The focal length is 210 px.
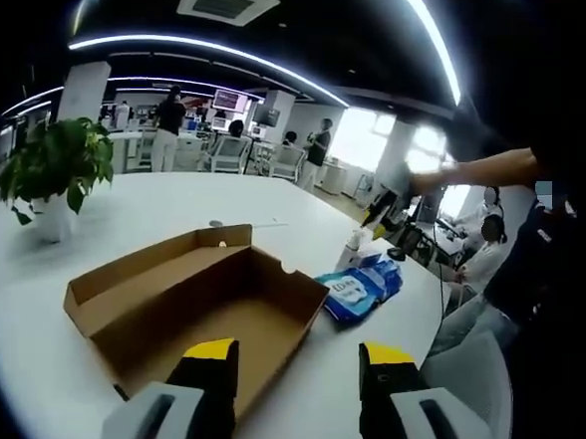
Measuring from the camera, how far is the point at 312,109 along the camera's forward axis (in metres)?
5.458

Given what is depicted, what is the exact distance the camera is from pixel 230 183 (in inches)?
38.15

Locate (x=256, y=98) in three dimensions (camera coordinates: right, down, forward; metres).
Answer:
(-1.114, -3.740, 5.573)

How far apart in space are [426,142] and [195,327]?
4831 millimetres

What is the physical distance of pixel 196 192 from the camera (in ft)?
2.462

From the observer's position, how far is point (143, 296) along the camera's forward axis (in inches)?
7.56

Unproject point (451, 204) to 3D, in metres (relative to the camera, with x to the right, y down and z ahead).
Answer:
(3.134, -0.409, 3.298)

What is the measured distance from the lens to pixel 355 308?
36.2 centimetres

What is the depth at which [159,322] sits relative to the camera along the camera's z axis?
21.4 centimetres

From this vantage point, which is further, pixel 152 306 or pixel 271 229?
pixel 271 229

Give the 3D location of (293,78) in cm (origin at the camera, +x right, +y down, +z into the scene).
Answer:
(-1.9, -335.9, 413.1)

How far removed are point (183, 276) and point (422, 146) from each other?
4.786 metres

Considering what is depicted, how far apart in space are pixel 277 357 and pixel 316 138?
137.43 inches

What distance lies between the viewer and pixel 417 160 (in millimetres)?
3791

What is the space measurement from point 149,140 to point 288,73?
10.168 ft

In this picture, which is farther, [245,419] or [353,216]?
[353,216]

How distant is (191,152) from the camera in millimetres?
2657

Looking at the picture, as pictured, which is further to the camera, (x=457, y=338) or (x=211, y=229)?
(x=457, y=338)

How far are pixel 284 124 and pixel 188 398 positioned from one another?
646.6 centimetres

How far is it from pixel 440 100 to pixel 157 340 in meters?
4.289

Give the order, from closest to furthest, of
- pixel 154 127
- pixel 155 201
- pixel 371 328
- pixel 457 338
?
pixel 371 328 → pixel 155 201 → pixel 457 338 → pixel 154 127

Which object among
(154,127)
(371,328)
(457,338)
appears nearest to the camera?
(371,328)

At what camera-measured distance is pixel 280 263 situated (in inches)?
12.91
